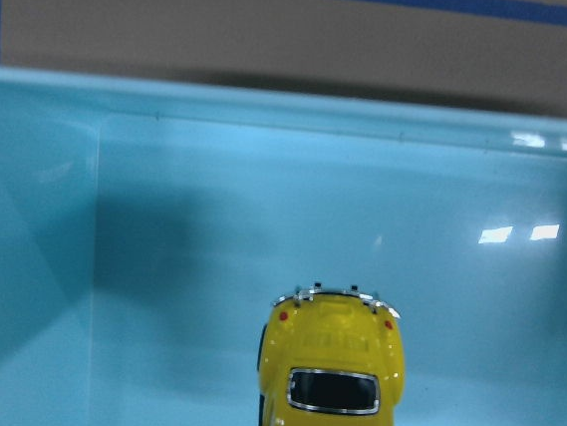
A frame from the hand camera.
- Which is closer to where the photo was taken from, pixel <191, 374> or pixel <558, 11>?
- Pixel <558, 11>
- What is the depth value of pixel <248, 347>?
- 259 mm
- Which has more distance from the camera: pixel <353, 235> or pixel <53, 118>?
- Pixel <353, 235>
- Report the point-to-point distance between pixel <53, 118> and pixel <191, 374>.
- 155 mm
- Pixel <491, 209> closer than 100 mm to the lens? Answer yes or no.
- No
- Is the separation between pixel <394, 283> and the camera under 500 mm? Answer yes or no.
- Yes
